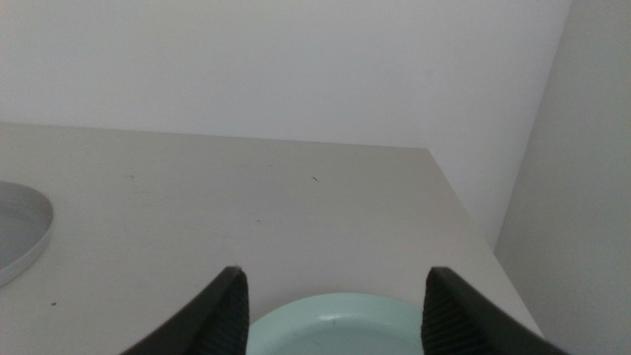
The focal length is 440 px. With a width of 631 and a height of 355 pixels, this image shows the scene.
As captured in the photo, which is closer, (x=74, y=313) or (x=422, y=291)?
(x=74, y=313)

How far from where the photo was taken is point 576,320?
538 mm

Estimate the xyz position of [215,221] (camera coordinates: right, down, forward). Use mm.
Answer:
(-94, 42, 447)

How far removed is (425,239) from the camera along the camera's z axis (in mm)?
446

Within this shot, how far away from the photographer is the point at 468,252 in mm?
429

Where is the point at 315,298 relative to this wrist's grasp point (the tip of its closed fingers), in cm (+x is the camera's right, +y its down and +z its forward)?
(-0.2, 5.6, 21.2)

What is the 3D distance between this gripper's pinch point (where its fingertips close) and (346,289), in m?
0.260

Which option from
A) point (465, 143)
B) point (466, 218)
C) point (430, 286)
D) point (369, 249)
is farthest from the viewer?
point (465, 143)

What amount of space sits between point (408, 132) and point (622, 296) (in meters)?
0.323

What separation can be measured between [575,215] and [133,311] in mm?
510

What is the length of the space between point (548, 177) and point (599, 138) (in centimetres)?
10.7

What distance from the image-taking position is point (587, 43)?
54.0 cm

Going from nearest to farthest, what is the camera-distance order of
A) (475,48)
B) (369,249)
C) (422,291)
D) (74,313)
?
(74,313)
(422,291)
(369,249)
(475,48)

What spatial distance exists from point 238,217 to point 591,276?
0.409m

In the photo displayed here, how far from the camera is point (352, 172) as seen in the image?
57.5 cm

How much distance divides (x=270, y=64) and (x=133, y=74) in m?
0.186

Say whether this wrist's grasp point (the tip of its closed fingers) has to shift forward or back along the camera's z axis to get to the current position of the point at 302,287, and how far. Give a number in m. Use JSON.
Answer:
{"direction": "forward", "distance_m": 0.249}

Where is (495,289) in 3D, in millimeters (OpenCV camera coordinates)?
(159, 94, 382)

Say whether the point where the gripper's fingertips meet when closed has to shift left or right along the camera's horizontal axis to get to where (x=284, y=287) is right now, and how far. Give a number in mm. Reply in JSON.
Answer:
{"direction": "left", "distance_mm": 27}

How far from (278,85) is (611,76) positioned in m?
0.397

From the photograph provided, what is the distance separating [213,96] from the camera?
24.39 inches

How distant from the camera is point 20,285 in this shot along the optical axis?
0.345 meters

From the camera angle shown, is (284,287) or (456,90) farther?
(456,90)

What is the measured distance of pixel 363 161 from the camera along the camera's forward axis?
2.002 ft

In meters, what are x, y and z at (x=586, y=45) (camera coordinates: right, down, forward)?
(0.337, -0.162, 0.542)

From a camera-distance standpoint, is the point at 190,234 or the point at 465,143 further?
the point at 465,143

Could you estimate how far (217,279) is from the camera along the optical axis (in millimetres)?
105
